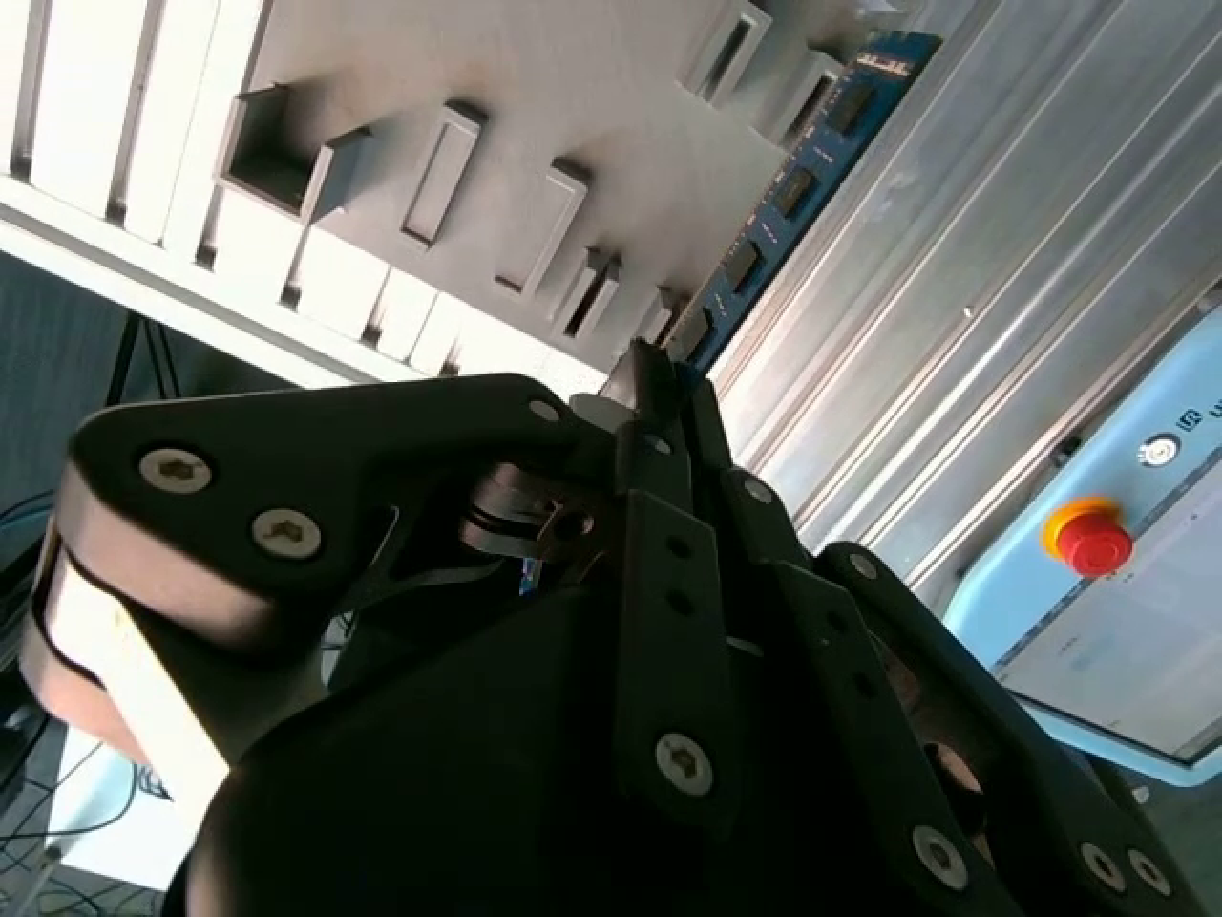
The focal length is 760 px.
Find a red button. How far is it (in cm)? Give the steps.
Pixel: (1093, 543)
Edges: (1071, 521), (1118, 569)
Apparent size = √((1118 - 1071)² + (569 - 521)²) = 67 px
Physical size ≈ 3.0 cm
Depth = focal length × physical size / apparent size = 760 × 3.0 / 67 = 34.0 cm
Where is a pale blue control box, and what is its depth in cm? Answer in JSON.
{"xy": [1114, 658], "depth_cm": 40.7}
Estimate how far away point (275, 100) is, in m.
0.290
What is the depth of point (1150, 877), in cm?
8.6
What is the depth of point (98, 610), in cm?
7.5
